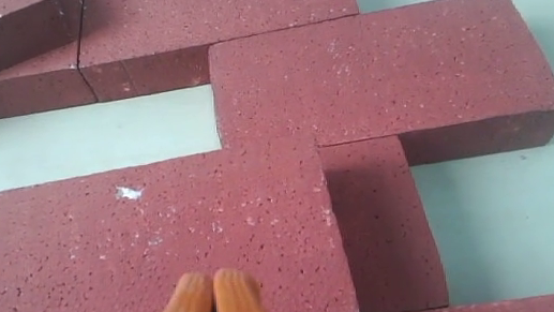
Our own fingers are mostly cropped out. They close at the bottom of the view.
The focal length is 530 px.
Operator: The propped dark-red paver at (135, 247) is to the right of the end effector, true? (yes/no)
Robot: No
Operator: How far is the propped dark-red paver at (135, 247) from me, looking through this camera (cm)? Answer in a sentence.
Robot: Along the camera's viewing axis, the propped dark-red paver at (135, 247) is 29.7 cm out.
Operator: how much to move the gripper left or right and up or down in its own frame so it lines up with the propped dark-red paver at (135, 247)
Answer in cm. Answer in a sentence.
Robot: The gripper should go 4.4 cm to the left and 7.2 cm down.
